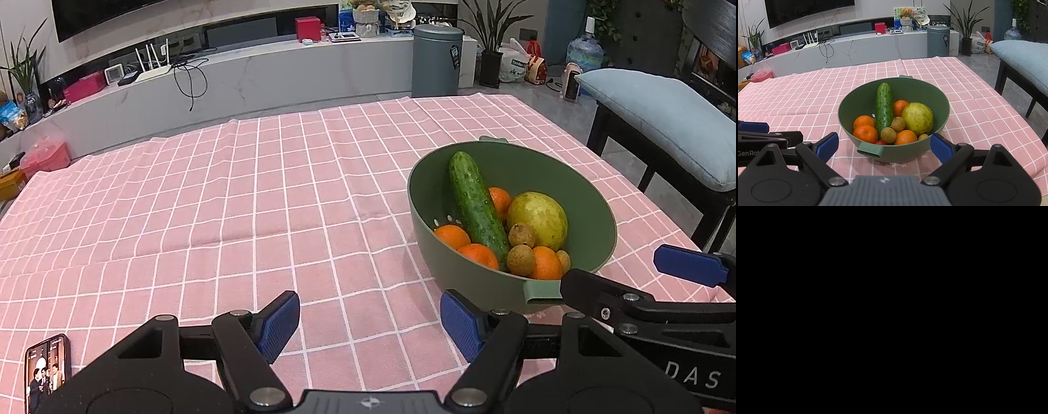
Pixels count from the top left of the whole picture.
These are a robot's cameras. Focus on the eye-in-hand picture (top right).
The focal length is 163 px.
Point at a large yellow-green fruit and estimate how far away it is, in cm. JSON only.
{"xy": [917, 119], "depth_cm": 28.2}
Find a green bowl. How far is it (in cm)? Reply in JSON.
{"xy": [938, 91], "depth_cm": 30.8}
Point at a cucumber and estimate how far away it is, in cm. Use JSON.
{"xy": [884, 109], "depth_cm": 31.2}
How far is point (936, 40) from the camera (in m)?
1.518
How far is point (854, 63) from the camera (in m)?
1.832
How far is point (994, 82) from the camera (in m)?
1.284
